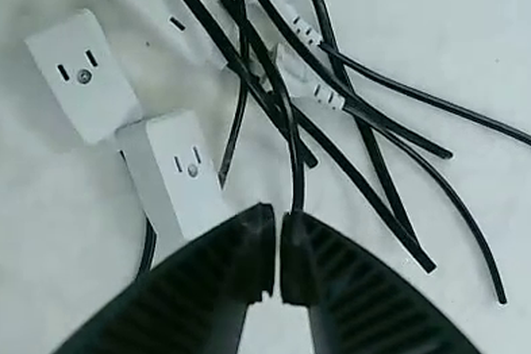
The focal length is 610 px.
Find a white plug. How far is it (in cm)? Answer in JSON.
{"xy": [166, 153], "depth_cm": 23.8}
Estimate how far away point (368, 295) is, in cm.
10.5
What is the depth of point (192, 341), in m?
0.093
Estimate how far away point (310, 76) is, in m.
0.273
